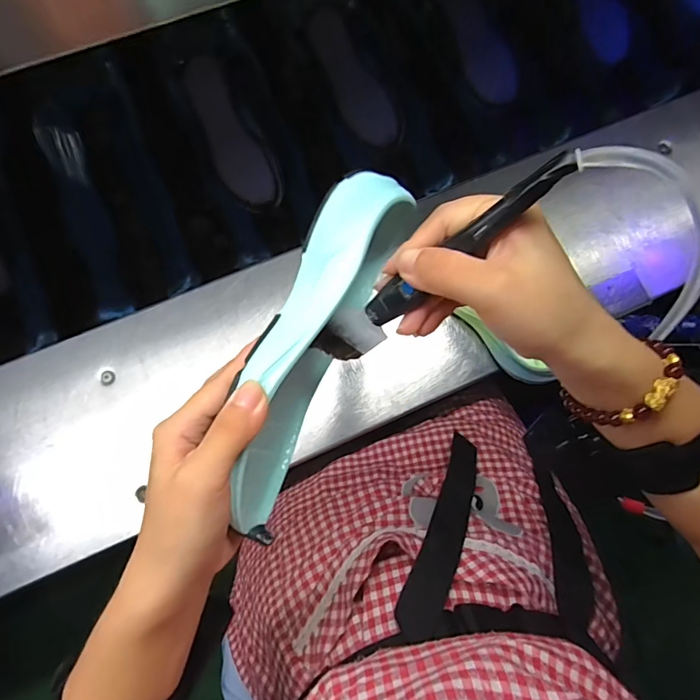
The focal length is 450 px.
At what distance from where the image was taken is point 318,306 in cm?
25.3

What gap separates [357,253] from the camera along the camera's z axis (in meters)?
0.255

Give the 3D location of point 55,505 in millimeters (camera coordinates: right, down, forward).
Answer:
(-316, 167, 483)

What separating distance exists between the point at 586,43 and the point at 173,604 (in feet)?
2.887

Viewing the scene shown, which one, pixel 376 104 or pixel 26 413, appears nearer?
pixel 26 413

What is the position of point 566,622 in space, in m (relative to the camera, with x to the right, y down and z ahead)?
(0.173, 0.218, 0.361)

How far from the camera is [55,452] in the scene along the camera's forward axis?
19.42 inches

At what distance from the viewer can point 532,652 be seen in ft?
0.866

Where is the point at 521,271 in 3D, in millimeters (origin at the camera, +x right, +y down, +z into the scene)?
(76, -34, 198)

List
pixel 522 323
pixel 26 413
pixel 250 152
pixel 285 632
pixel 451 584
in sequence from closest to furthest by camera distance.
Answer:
pixel 522 323
pixel 451 584
pixel 285 632
pixel 26 413
pixel 250 152

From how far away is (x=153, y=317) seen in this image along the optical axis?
0.528 m

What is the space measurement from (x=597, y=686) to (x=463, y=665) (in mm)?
92

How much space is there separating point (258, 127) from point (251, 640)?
24.30 inches

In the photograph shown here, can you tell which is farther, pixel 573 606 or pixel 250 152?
pixel 250 152

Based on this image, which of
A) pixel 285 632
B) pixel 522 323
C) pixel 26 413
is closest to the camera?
pixel 522 323

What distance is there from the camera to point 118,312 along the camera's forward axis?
0.579 meters

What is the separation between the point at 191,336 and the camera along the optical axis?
522 millimetres

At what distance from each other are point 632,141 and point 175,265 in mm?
661

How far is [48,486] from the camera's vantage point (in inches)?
19.14

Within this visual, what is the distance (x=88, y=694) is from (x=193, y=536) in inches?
4.12

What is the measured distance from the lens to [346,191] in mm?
260

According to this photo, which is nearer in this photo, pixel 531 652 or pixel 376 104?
pixel 531 652

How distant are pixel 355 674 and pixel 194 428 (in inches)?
6.97
